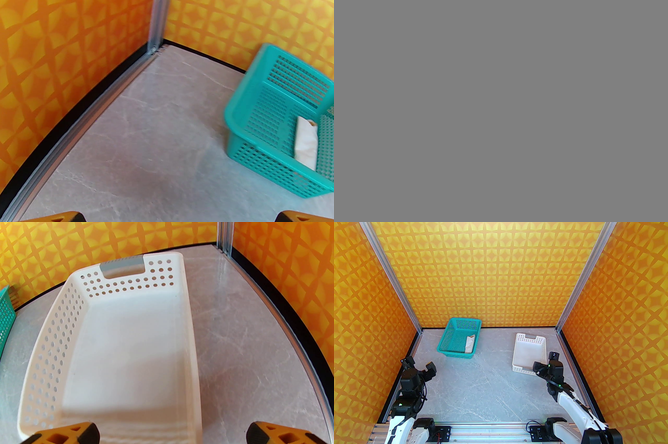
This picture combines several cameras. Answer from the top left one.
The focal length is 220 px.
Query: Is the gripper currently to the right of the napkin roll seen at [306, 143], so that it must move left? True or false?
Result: false
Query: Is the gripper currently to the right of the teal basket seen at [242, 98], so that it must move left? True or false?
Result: false
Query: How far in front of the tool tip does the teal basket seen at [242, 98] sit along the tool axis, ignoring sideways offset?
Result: About 0.263 m, forward only.
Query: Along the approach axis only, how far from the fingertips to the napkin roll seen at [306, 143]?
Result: The napkin roll seen at [306, 143] is 0.253 m ahead.
